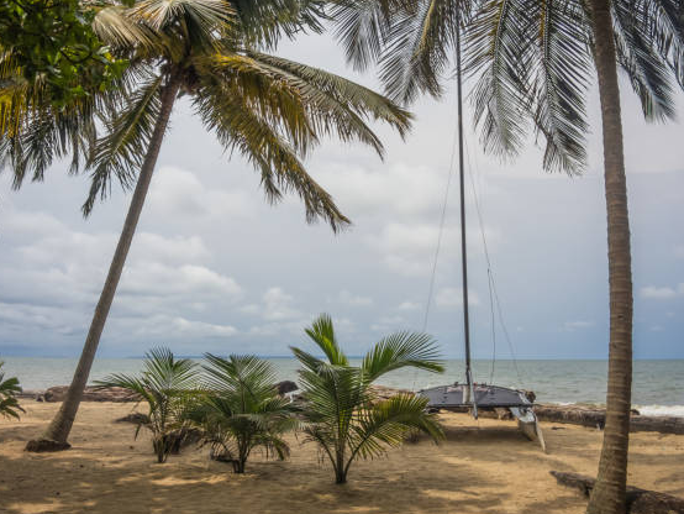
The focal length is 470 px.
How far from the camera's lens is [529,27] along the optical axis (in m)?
6.28

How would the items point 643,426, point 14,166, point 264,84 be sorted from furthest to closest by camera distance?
point 14,166
point 643,426
point 264,84

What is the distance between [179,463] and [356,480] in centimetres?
246

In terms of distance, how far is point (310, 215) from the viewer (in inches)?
357

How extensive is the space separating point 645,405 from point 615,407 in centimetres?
2001

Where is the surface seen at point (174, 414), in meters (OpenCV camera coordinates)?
(-2.31, 2.17, 6.52)

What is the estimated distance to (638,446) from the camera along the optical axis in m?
7.78

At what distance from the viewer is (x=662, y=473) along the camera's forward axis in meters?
5.76

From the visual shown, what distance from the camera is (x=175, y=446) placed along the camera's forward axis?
6946 millimetres

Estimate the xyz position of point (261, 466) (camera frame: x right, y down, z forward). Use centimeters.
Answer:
(-109, 282, 636)

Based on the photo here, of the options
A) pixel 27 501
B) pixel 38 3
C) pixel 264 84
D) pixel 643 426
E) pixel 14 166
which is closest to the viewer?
pixel 38 3

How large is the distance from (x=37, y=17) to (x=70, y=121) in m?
7.12

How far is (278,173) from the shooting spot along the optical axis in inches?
337

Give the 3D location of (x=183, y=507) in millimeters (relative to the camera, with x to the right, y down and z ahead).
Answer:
(-1552, 2446, 4613)

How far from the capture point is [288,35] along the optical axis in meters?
9.71

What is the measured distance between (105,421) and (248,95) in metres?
7.40

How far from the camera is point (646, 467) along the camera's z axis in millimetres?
6189

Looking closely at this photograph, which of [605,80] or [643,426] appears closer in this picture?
[605,80]

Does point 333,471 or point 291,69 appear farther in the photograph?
point 291,69

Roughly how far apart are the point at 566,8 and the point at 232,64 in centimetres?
471

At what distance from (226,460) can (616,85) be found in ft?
20.6

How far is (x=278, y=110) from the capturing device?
303 inches

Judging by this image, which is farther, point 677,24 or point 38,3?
point 677,24
